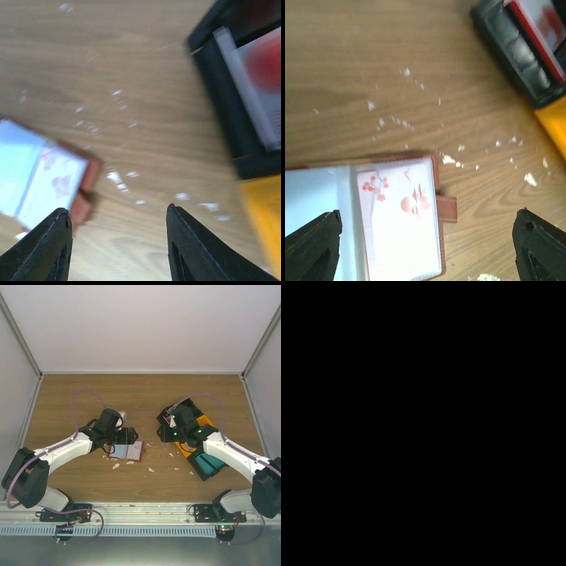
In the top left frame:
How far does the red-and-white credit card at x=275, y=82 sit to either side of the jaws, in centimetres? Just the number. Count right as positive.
+12.5
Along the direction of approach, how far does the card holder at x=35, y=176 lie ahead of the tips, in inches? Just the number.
5.3
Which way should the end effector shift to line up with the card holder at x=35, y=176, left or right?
left
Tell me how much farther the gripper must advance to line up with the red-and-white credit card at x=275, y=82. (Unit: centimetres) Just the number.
11.2
